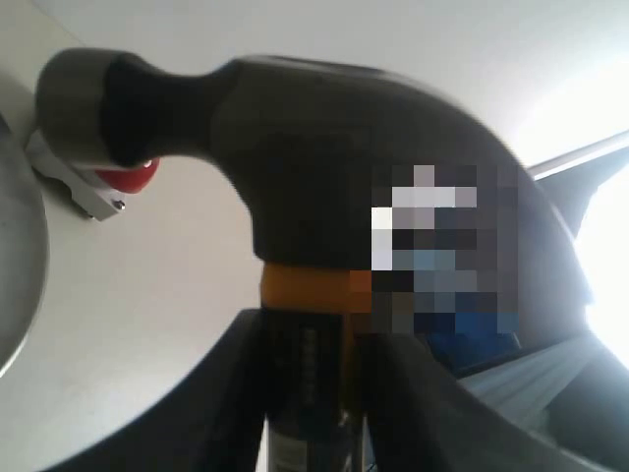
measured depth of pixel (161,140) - 8.8 cm
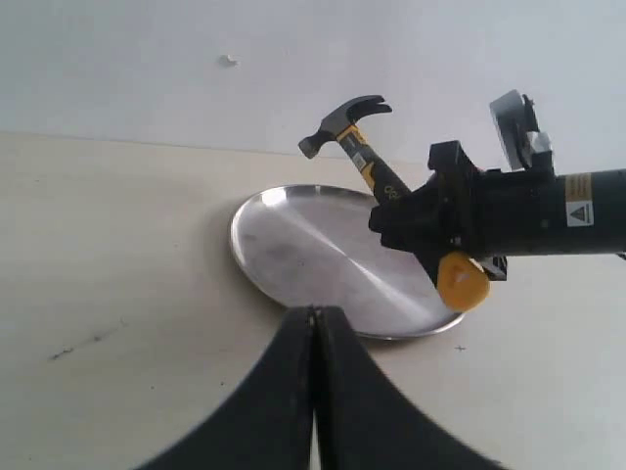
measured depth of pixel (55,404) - 30.4 cm
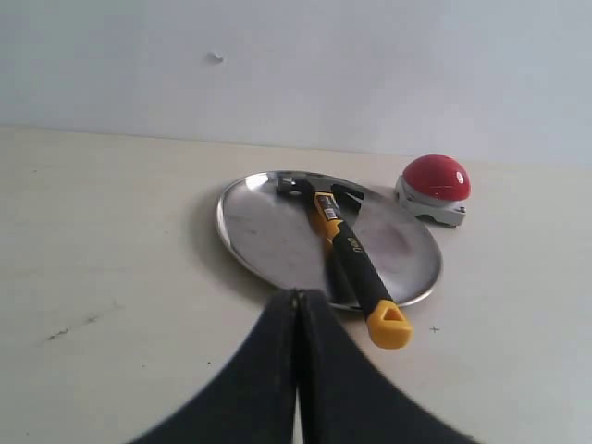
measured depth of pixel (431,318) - 43.9 cm
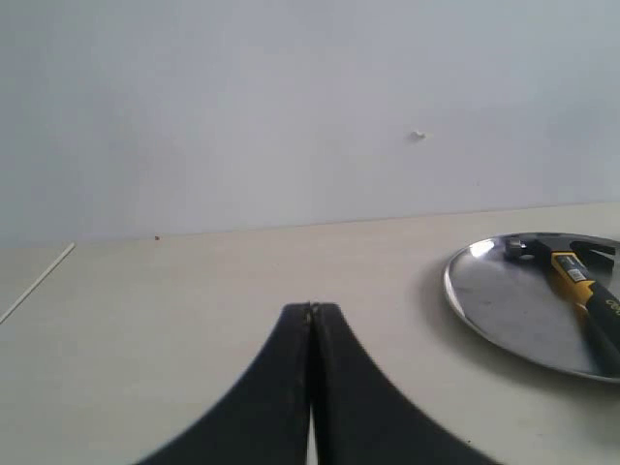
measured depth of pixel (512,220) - 67.3 cm
